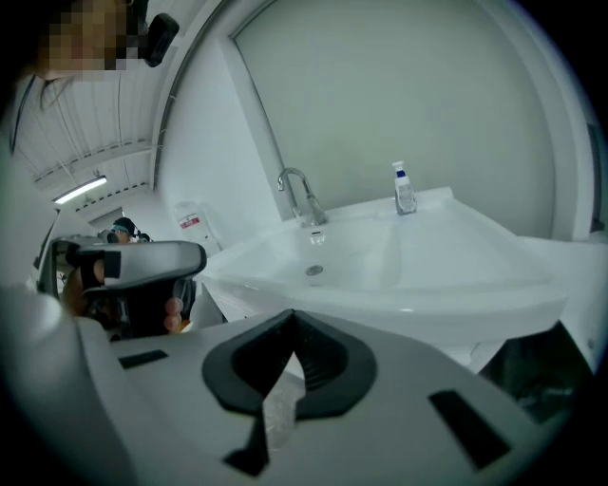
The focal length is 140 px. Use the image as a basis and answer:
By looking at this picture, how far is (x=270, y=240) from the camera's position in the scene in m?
0.748

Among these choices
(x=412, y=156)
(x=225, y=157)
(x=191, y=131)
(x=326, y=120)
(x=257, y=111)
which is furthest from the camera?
(x=191, y=131)

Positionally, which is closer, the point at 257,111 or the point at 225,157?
the point at 257,111

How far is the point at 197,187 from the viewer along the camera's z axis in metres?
1.270

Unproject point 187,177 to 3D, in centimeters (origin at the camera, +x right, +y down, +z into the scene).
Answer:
(-132.8, -76.8, 133.3)

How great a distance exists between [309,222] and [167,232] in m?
3.764

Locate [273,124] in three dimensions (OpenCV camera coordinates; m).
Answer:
(-0.179, -0.749, 0.753)

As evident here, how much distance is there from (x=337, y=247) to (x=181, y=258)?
50.6cm

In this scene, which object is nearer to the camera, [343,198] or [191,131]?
[343,198]

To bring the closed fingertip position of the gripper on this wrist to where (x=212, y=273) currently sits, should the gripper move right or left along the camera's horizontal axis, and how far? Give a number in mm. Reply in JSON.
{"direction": "left", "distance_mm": 304}

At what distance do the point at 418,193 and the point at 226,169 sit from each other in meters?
1.144

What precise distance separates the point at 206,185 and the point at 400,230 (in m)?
1.489

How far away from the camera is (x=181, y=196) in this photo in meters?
1.647

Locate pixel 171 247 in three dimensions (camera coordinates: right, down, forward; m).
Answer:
(-0.094, 0.003, 0.083)

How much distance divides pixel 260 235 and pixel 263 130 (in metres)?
0.667

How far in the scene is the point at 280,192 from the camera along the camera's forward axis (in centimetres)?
82.6

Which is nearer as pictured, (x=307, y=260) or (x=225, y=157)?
(x=307, y=260)

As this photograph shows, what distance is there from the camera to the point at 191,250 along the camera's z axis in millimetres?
91

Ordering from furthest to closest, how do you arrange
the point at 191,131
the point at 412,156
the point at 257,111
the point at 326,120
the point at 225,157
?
the point at 191,131, the point at 225,157, the point at 257,111, the point at 326,120, the point at 412,156

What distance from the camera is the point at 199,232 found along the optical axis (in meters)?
1.352

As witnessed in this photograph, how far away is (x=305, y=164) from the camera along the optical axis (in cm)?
76.6

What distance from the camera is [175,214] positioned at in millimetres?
1237

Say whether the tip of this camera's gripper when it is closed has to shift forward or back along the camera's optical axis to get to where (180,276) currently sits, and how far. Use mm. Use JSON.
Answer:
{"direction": "back", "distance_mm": 23}

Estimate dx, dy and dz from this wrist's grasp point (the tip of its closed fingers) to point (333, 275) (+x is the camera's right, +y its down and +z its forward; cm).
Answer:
(11.9, 6.2, 37.7)

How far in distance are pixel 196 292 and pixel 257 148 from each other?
4.432 ft

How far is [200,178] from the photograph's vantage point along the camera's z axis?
117.0 centimetres

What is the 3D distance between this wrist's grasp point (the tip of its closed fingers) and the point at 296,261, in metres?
0.555
